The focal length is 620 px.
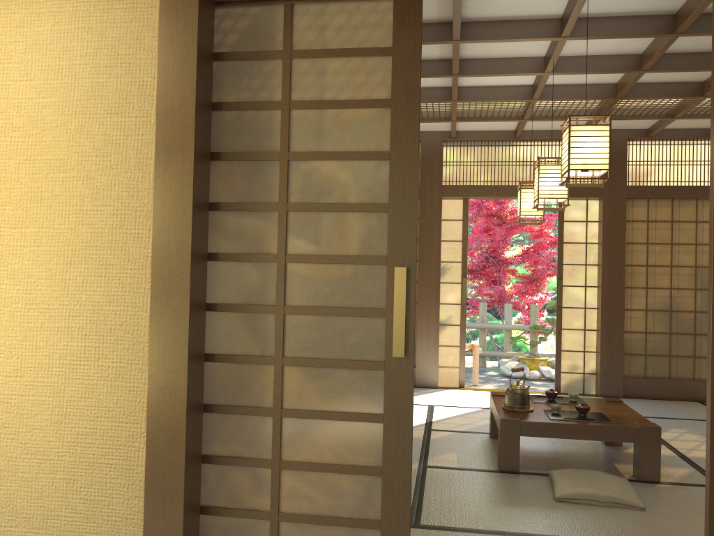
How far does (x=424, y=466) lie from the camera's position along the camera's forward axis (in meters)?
4.14

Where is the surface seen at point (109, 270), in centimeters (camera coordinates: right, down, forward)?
(-86, 1, 213)

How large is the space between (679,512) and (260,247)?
2.83 meters

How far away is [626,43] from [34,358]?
4410 mm

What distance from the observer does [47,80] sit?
2.18m

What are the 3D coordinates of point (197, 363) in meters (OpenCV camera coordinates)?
(-0.54, 0.32, 2.11)

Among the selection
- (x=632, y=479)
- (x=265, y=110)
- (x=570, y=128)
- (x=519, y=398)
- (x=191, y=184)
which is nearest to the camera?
(x=191, y=184)

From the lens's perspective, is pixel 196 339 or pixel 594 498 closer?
pixel 196 339

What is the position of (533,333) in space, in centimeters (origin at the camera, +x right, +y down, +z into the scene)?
(276, 102, 970)

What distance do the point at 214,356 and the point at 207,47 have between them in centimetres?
108

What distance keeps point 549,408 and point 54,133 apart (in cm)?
368

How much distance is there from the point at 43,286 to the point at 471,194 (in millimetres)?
5617

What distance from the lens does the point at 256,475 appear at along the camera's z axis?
2.18m

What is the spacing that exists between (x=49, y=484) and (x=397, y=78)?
1850 millimetres

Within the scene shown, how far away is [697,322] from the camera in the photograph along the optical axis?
685 cm

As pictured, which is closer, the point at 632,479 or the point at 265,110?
the point at 265,110

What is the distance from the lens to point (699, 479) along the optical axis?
4.00m

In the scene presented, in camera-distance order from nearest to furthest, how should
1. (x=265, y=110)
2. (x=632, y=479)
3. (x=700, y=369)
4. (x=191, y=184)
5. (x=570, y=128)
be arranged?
(x=191, y=184) < (x=265, y=110) < (x=570, y=128) < (x=632, y=479) < (x=700, y=369)

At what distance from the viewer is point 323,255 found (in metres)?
2.15

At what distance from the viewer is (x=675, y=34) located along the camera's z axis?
4.06 meters

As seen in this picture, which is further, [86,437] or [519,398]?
[519,398]

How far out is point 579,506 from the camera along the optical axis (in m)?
3.47

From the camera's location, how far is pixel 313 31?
218 centimetres
